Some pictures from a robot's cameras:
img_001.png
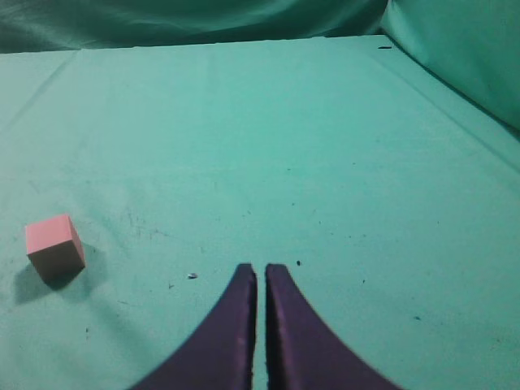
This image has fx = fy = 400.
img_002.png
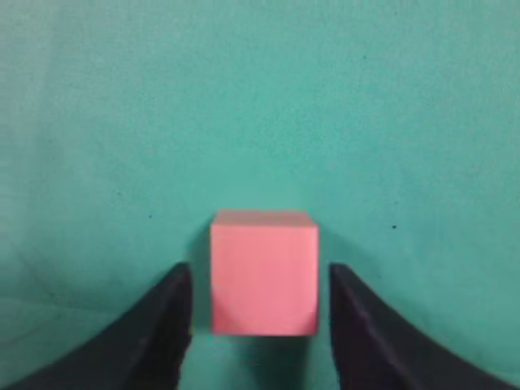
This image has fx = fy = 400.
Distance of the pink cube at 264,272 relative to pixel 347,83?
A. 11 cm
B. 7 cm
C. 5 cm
B
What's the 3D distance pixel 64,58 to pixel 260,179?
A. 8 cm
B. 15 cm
A
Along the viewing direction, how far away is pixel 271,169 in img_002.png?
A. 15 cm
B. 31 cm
A
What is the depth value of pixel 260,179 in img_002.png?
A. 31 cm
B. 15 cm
B
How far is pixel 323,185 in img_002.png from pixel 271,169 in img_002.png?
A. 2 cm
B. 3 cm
A
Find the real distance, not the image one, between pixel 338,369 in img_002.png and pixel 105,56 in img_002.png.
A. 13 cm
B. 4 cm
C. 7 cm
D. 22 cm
A
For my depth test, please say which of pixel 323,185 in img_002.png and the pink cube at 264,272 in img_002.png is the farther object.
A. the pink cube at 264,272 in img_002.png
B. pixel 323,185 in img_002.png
B
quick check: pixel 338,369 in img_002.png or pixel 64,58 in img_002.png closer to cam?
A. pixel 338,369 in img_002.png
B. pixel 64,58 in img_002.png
A
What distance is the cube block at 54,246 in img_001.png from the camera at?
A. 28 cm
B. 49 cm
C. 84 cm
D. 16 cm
A
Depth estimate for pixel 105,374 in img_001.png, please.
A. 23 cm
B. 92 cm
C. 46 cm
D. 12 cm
A
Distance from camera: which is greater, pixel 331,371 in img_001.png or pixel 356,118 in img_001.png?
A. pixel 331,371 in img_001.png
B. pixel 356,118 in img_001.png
B
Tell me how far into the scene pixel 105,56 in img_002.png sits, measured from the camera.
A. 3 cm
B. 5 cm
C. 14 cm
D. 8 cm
C
